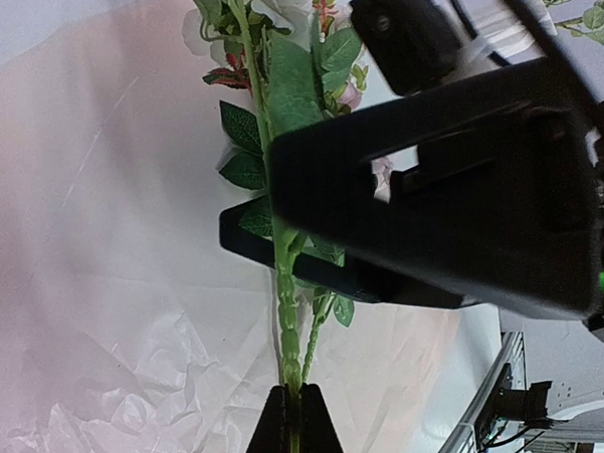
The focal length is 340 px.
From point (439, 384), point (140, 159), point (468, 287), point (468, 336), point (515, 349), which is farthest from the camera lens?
point (515, 349)

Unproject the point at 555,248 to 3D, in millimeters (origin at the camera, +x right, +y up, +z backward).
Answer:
(56, -5, -61)

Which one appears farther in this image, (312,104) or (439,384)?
(439,384)

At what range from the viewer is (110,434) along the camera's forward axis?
15.7cm

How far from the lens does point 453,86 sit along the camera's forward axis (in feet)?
0.21

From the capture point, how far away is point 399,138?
0.199 ft

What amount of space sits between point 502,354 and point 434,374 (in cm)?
32.3

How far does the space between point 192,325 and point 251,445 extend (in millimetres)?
159

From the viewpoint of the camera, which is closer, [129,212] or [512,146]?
[512,146]

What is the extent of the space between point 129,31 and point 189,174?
0.401 ft

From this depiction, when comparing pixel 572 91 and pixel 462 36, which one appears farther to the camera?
pixel 462 36

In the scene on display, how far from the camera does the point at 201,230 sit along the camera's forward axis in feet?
0.74

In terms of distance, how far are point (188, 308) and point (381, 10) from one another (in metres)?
0.20

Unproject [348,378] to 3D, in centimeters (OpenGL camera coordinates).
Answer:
(4.3, -14.0, -29.4)

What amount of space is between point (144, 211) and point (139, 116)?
0.217 ft

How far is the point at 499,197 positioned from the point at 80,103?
0.747ft

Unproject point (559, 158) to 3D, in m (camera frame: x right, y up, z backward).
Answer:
(0.062, 0.016, -0.065)

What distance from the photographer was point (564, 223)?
6.3cm

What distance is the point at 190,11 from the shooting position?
24.1 centimetres

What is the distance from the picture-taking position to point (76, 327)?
0.525 ft

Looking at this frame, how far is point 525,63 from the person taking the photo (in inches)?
2.54

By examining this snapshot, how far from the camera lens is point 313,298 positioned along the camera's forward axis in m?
0.27

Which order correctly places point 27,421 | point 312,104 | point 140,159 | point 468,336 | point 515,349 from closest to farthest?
point 312,104
point 27,421
point 140,159
point 468,336
point 515,349
